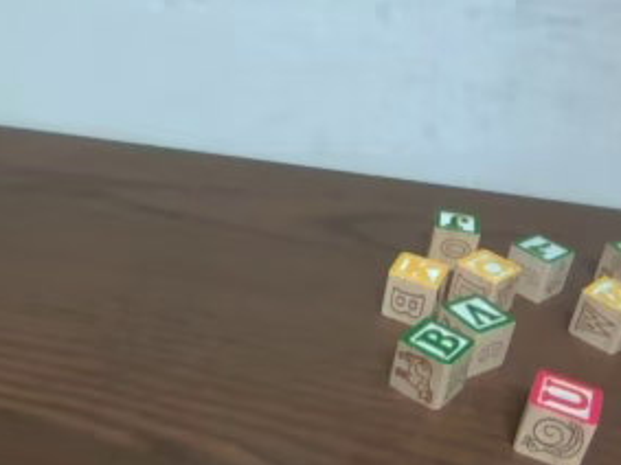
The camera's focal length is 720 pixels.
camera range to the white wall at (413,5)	0.566 meters
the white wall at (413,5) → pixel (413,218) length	0.163 meters
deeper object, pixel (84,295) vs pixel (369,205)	pixel (369,205)
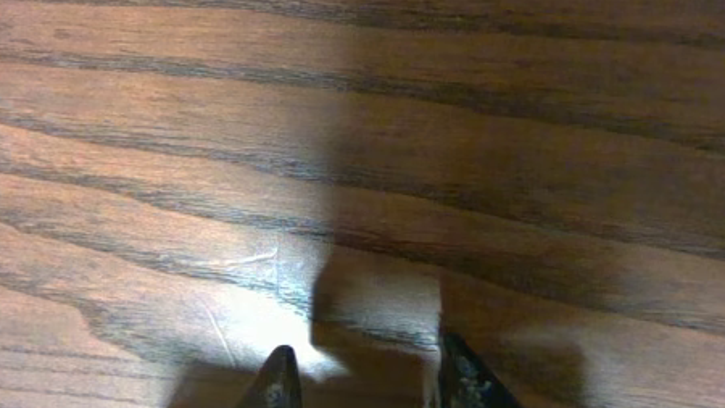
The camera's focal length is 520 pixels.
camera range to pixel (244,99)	0.097 meters
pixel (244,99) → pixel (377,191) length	0.030 meters
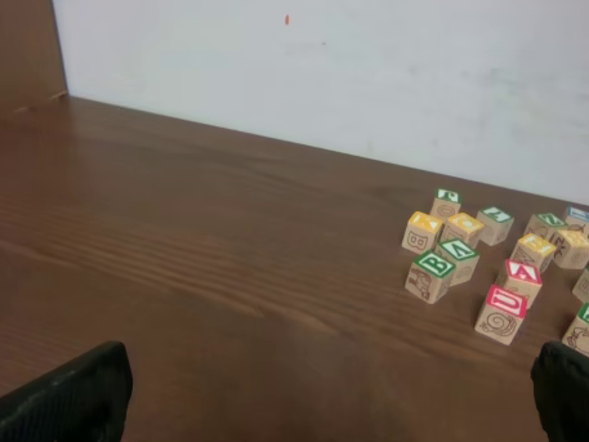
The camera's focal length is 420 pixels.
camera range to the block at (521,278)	0.351 meters
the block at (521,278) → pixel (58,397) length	0.365 meters
